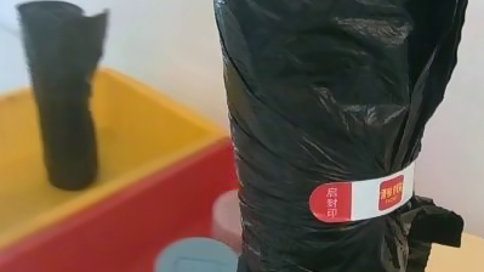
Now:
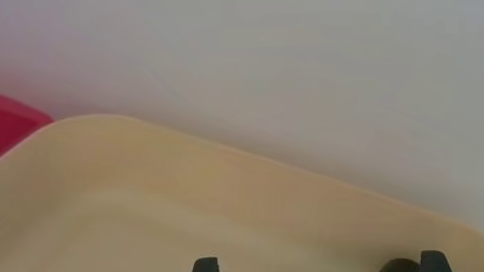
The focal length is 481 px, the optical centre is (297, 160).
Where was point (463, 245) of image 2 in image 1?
out of view
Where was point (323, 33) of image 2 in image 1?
out of view
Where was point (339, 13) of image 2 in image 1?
out of view
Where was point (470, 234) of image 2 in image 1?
out of view
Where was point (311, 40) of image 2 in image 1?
out of view
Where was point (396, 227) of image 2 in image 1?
out of view
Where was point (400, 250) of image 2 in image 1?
out of view
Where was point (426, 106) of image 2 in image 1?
out of view
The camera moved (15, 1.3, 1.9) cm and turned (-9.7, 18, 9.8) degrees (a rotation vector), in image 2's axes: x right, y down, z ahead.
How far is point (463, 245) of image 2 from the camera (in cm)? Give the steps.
Match in image 1: out of view, so can't triangulate
Estimated depth ≈ 35.7 cm
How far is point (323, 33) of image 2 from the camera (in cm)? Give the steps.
Match in image 1: out of view, so can't triangulate
Estimated depth ≈ 33.0 cm
